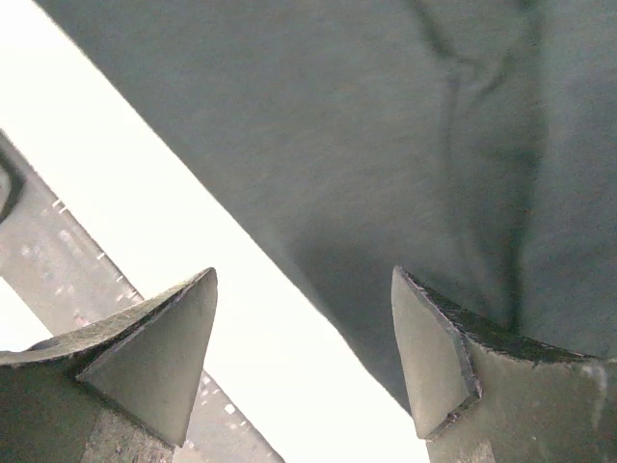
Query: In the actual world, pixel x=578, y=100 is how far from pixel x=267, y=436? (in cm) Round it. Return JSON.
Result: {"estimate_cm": 26}
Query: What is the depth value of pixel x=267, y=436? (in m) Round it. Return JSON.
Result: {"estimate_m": 0.26}
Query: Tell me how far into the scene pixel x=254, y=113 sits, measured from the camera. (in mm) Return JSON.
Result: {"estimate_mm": 176}
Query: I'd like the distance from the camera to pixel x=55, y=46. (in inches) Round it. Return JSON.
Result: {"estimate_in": 8}
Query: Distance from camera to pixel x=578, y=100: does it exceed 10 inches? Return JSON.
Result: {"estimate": false}
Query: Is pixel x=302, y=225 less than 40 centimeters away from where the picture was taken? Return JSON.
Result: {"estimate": true}
